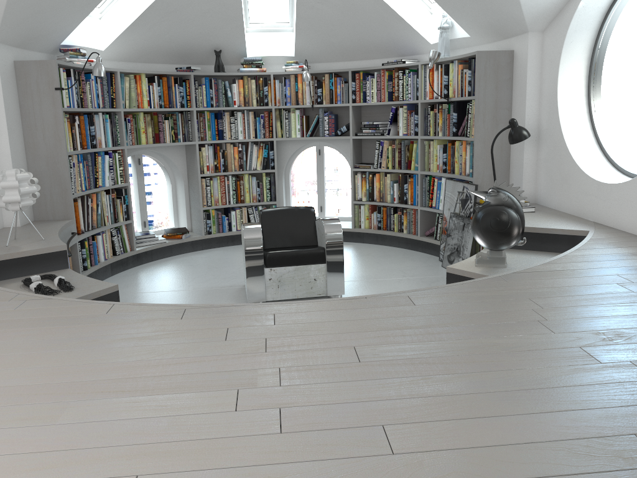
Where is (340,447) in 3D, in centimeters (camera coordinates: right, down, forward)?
(6, 57, 139)

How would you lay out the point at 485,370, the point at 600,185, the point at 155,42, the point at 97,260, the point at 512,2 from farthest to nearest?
the point at 155,42
the point at 97,260
the point at 512,2
the point at 600,185
the point at 485,370

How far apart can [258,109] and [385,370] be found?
18.0 feet

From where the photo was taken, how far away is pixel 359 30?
6129 millimetres

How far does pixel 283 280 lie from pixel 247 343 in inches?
98.0

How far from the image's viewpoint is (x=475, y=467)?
4.25ft

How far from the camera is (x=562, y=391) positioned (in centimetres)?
164

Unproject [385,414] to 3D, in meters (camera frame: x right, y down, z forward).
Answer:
(0.19, 0.54, 1.54)

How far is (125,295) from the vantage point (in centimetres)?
494

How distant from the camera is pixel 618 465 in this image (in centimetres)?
129

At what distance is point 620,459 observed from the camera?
131 cm

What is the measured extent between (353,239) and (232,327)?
4.57 m

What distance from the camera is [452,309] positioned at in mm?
2343

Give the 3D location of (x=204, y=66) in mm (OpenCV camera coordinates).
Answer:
(-1368, -1863, 6607)

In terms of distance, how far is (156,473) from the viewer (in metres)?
1.31

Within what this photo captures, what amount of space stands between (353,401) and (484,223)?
2.17 metres

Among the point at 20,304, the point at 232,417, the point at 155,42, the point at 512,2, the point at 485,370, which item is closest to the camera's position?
the point at 232,417

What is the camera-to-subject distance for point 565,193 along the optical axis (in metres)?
4.46

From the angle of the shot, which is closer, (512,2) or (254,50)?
(512,2)

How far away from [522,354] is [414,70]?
15.3 feet

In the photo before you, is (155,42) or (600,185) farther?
(155,42)

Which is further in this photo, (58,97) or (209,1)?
(209,1)

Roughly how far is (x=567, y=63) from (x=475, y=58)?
2.96 ft
